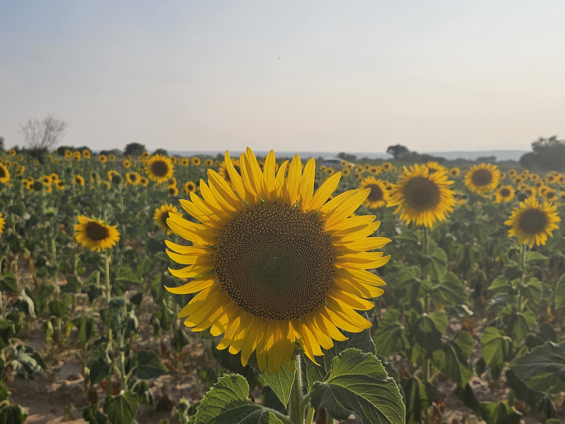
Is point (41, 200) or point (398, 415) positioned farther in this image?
point (41, 200)

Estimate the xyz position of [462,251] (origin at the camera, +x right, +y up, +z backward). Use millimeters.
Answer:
(2616, -571, -6702)

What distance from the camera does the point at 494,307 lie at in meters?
5.30

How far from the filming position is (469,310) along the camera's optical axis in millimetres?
4645

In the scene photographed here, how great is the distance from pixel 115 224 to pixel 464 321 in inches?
213

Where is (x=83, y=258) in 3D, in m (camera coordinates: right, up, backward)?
(-2.46, -0.57, -5.29)

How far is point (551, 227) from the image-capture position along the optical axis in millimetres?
6142

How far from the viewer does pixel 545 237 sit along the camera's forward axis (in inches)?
240

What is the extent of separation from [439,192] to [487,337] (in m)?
1.71

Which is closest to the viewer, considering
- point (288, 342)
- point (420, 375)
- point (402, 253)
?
point (288, 342)

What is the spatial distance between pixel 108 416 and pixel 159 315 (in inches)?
68.1

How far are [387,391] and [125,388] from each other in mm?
3038

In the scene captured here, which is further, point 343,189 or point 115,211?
point 343,189

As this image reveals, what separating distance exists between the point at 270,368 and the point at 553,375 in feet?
8.25

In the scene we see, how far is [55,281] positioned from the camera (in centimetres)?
676

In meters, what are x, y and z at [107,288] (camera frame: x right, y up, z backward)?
(-1.82, -0.79, -4.45)

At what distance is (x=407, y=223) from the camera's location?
5.59 meters

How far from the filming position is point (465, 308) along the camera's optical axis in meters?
4.55

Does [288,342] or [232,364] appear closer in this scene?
[288,342]

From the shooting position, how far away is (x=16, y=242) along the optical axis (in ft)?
19.5

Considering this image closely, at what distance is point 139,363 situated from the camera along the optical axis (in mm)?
3893

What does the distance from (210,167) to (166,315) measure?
15162 millimetres

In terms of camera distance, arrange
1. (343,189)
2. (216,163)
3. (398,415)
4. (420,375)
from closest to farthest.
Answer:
(398,415)
(420,375)
(343,189)
(216,163)
